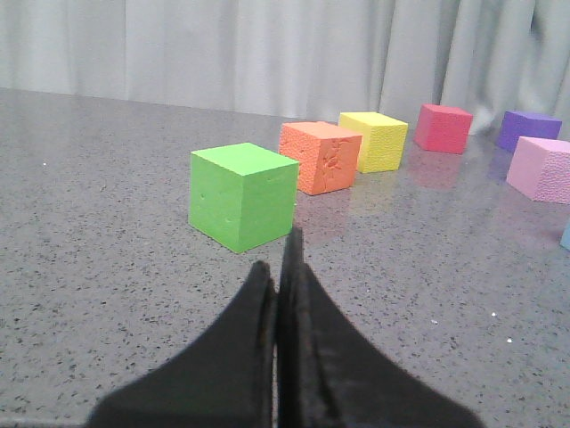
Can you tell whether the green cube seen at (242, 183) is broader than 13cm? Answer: No.
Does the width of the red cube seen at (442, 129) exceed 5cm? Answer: Yes.
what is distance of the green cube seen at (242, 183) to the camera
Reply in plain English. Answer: The estimated depth of the green cube seen at (242, 183) from the camera is 30cm.
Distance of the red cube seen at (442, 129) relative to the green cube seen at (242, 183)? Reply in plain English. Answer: The red cube seen at (442, 129) lies at a distance from the green cube seen at (242, 183) of about 45cm.
